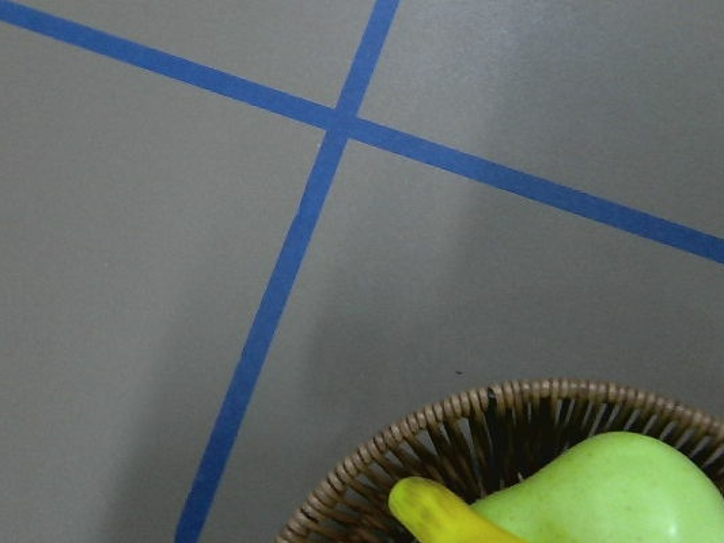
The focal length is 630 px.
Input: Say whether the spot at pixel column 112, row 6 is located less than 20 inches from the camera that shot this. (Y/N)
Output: Y
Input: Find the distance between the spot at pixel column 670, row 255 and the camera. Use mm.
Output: roughly 257 millimeters
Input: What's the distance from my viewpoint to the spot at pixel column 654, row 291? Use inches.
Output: roughly 10.1 inches
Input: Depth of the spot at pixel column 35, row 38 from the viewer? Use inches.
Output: roughly 11.3 inches
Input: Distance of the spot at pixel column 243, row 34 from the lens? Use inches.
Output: roughly 11.0 inches
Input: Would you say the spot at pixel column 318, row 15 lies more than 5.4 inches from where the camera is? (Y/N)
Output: Y
